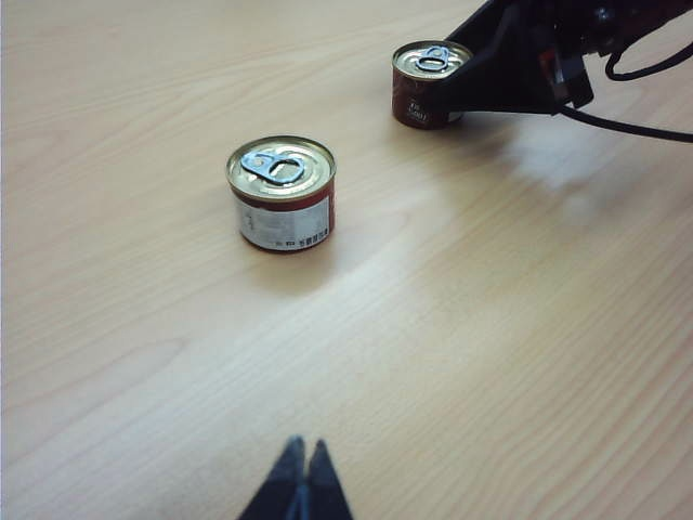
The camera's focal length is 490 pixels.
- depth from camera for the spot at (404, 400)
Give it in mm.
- Maybe 201mm.
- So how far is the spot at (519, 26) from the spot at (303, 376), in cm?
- It comes to 21.2cm.
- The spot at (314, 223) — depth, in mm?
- 249mm from the camera.
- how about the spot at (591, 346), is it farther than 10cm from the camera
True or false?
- true
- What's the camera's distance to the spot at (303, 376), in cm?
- 20.8cm, roughly.
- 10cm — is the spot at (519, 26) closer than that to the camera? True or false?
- false
